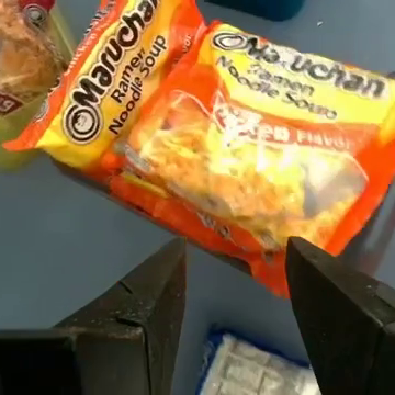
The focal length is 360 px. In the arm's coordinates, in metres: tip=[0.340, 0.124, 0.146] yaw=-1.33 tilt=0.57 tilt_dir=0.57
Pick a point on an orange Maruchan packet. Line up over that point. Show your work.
Orange Maruchan packet: pixel (268, 154)
Where the gripper would land: (257, 257)
Error right in the picture ~ 0.007 m
Error up in the picture ~ 0.044 m
Picture right, in the arm's axes = (cos(yaw), sin(yaw)) = (cos(-1.33), sin(-1.33)) = (0.238, -0.971)
Picture up, in the arm's axes = (-sin(yaw), cos(yaw)) = (0.971, 0.238)
Move = error right * picture right + error up * picture up = 0.007 * (0.238, -0.971) + 0.044 * (0.971, 0.238) = (0.044, 0.004) m
Target = tip + move = (0.340, 0.124) + (0.044, 0.004) = (0.384, 0.128) m
Length of the move = sqrt(0.044**2 + 0.004**2) = 0.044 m
Lined up to begin with (within 0.02 m)? 0.044 >= 0.02, so no
